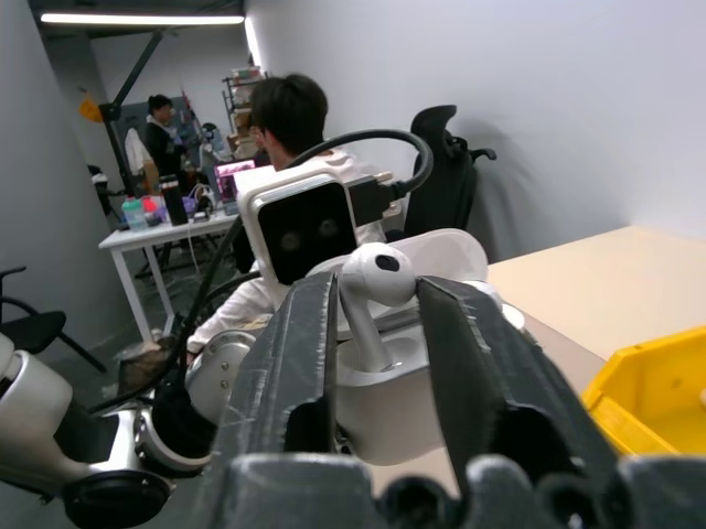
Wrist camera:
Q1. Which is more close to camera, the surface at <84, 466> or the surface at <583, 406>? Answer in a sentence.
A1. The surface at <583, 406> is closer to the camera.

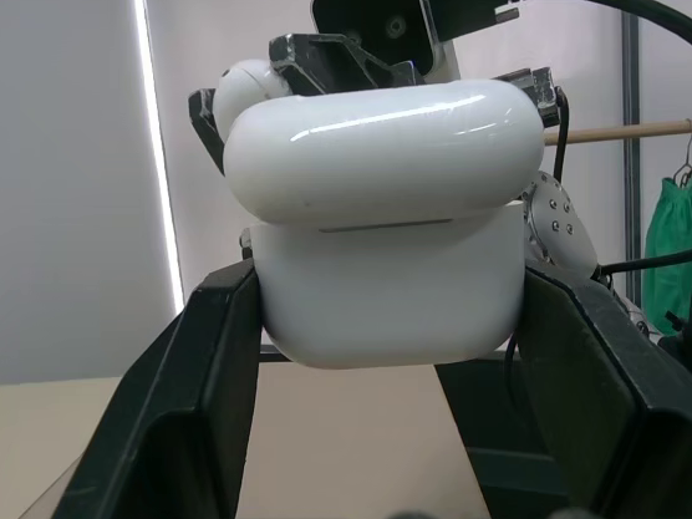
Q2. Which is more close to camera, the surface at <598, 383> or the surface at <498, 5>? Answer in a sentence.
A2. The surface at <598, 383> is closer to the camera.

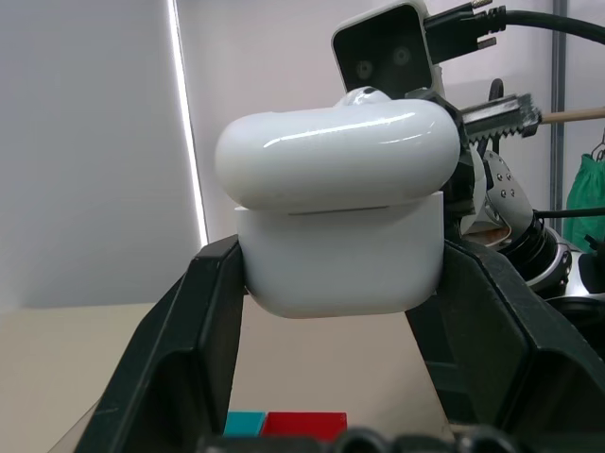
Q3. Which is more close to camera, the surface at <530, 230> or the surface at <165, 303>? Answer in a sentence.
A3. The surface at <165, 303> is closer to the camera.

